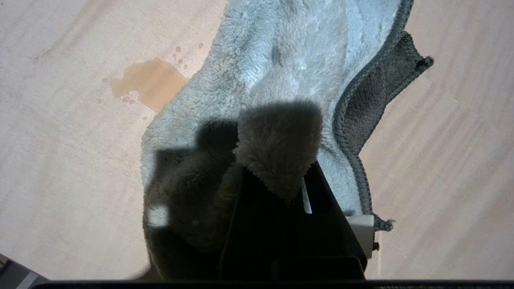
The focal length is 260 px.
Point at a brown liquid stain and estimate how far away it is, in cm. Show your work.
Location: (152, 78)
Edge pixels: (129, 103), (166, 62)
Size in the image = sqrt((166 - 129)^2 + (103 - 62)^2) = 55 px
Real size ≈ 2.9 cm
Distance = focal length * real size / size in the image = 260 * 2.9 / 55 = 13.7 cm
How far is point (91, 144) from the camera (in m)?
0.135
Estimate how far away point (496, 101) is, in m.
0.152
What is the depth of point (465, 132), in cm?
15.1
